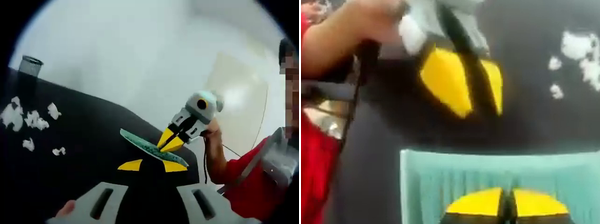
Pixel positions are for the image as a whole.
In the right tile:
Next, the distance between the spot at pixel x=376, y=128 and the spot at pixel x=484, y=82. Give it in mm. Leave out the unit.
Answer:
124
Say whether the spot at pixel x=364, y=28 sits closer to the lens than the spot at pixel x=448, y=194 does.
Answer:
No
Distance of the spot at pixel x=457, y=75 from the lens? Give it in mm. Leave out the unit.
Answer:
155
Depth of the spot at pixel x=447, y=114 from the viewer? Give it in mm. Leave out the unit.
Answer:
237
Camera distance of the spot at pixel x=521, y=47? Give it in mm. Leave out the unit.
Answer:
317
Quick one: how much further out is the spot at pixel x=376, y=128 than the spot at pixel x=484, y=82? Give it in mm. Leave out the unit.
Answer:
45
